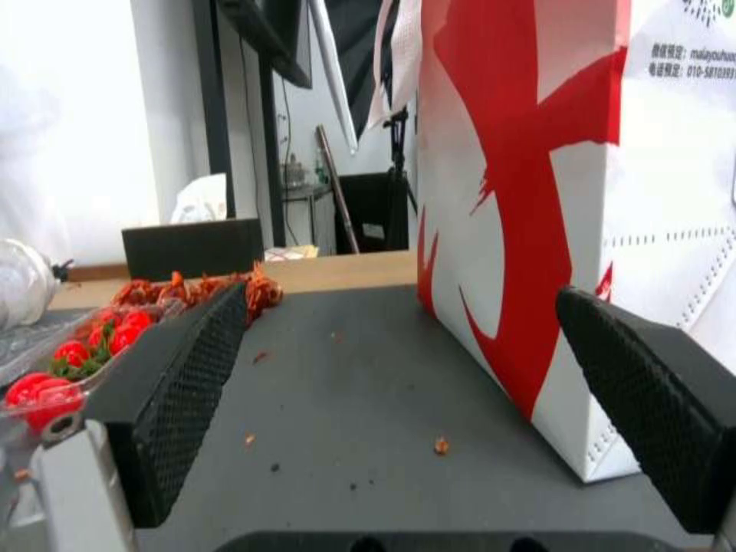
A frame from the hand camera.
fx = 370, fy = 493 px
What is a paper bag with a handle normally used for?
It is used for carrying things such as shopping or takeaway food.
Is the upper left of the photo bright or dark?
Very bright
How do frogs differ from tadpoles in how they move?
Frogs hop and swim with their legs, while young tadpoles swim with their tails.
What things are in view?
A red and white paper bag, a clear container of red items with greens, a pile of reddish crayfish-like food, a dark box, a tripod-like stand and two black gripper fingers.
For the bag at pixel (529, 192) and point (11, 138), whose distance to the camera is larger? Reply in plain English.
Between the bag at pixel (529, 192) and point (11, 138), the one lying at greater depth is point (11, 138).
